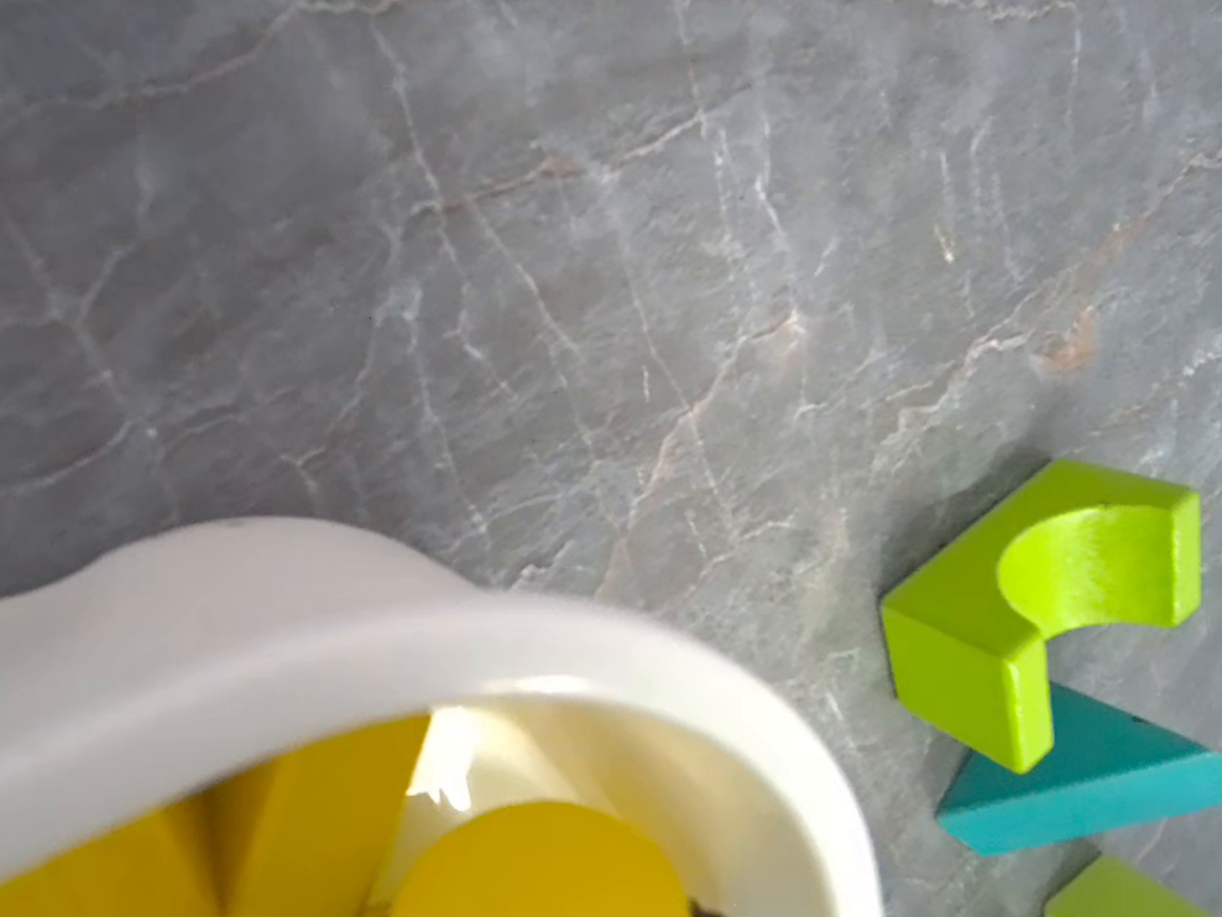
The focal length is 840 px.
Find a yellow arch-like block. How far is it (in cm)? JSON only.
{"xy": [1085, 552], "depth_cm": 17.1}
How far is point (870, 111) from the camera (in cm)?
14.0
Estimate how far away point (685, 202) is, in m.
0.128
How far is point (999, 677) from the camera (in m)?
0.150
